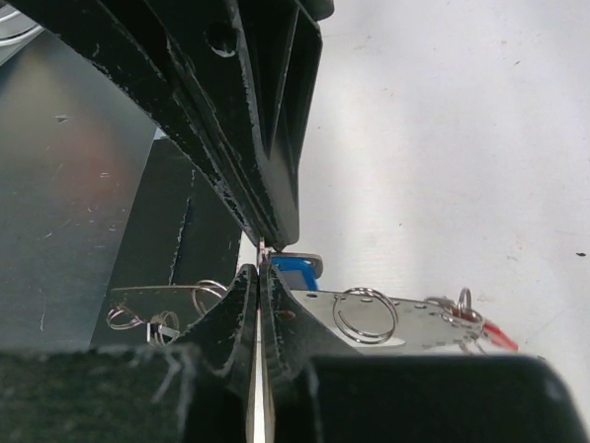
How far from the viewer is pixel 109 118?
531mm

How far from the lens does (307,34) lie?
0.150 m

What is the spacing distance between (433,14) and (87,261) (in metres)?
0.485

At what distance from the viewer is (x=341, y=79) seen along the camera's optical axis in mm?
489

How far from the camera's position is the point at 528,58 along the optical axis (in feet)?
1.500

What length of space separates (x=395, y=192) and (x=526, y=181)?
0.109m

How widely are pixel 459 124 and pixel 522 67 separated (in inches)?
3.87

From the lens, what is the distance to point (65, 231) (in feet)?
1.458

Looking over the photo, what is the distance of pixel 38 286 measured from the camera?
0.414 meters

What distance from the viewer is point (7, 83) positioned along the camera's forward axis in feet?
2.036

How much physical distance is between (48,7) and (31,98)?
606 millimetres

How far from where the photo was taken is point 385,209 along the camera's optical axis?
0.391 m

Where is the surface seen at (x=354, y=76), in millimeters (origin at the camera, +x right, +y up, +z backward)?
(66, 164, -488)

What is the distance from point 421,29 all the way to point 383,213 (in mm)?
259

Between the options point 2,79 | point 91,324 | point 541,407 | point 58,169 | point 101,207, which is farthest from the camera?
point 2,79

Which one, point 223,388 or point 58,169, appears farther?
point 58,169

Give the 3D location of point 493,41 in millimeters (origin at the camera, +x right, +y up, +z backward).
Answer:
(216, 197, -480)

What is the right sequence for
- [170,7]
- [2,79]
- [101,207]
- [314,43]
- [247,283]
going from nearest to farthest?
[170,7] < [247,283] < [314,43] < [101,207] < [2,79]

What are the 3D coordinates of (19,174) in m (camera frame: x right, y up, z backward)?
(-0.345, 0.059, -0.507)

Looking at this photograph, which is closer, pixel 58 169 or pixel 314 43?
pixel 314 43

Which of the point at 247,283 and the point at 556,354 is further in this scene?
the point at 556,354

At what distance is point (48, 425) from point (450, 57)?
523 millimetres

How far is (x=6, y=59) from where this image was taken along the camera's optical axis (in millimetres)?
628
